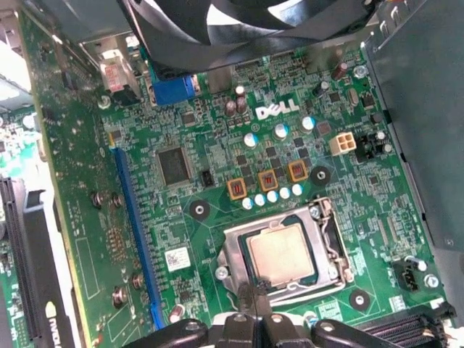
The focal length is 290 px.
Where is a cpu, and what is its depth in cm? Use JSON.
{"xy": [283, 254], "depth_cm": 16.1}
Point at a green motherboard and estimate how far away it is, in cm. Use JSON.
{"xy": [218, 145], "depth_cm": 17.3}
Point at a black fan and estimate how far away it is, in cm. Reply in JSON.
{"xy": [239, 22], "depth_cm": 12.2}
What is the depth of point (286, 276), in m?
0.16
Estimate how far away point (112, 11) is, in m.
0.12
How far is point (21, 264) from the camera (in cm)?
15.4
